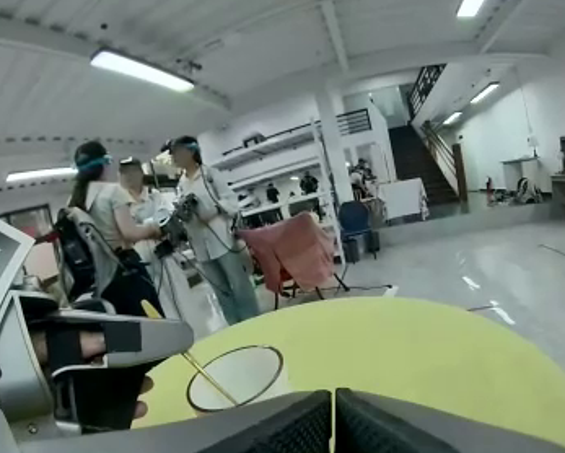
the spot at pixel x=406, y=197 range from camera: 3.43 m.
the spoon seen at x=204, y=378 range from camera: 0.18 m.
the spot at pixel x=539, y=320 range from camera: 0.97 m.
